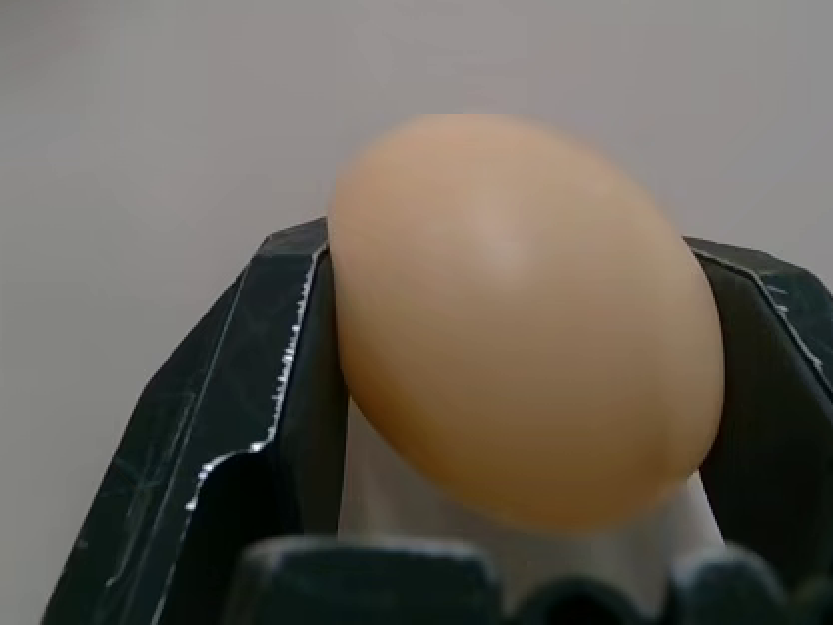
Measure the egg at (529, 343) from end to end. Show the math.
Actual size ~ 4.3 cm
Edge pixels: (511, 118), (545, 532)
Size in pixels = sqrt((545 - 511)**2 + (532 - 118)**2) = 415 px
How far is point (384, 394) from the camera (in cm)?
7.6
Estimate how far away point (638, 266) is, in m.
0.076
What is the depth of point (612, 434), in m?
0.071
